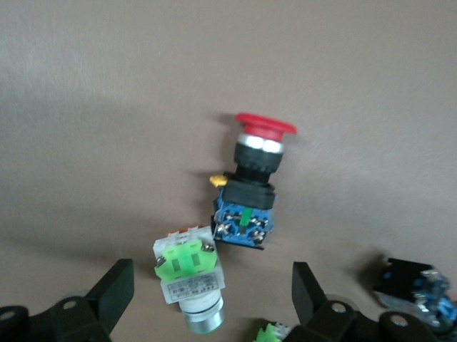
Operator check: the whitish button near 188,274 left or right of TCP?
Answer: left
